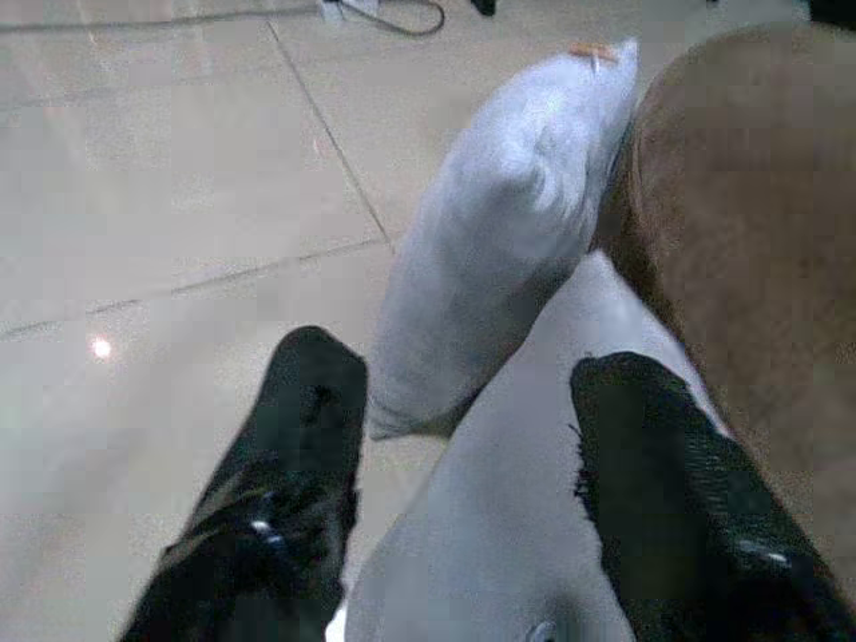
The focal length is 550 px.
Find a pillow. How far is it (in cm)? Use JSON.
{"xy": [500, 233], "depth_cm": 35.2}
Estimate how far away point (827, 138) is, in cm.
29.2
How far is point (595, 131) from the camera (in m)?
0.398
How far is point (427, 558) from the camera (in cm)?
27.1
